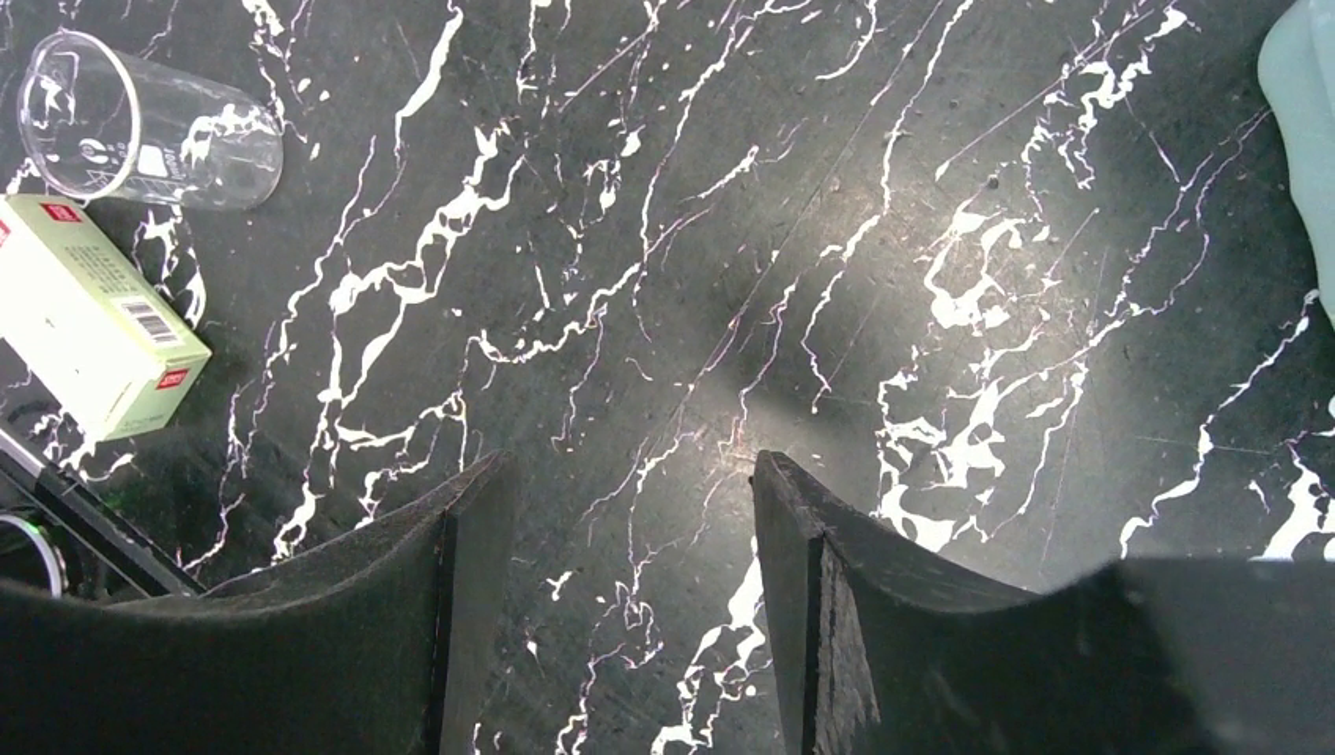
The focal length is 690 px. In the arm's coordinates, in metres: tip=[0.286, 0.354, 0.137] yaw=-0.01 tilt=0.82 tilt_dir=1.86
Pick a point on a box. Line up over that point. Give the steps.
Box: pixel (99, 337)
Going straight down, the gripper lands at: (738, 399)
Offset right in the picture ≈ -0.284 m
Offset up in the picture ≈ 0.024 m
Picture right, in the arm's axes = (cos(yaw), sin(yaw)) = (cos(-0.01), sin(-0.01)) = (1.000, -0.010)
Picture up, in the arm's axes = (-sin(yaw), cos(yaw)) = (0.010, 1.000)
Move = offset right · picture right + offset up · picture up = -0.284 · (1.000, -0.010) + 0.024 · (0.010, 1.000) = (-0.284, 0.027) m
New position = tip + move = (0.286, 0.354) + (-0.284, 0.027) = (0.002, 0.381) m
Distance to move = √((-0.284)² + 0.027²) = 0.285 m
Lined up before moving (within 0.02 m)? 0.285 ≥ 0.02, so no
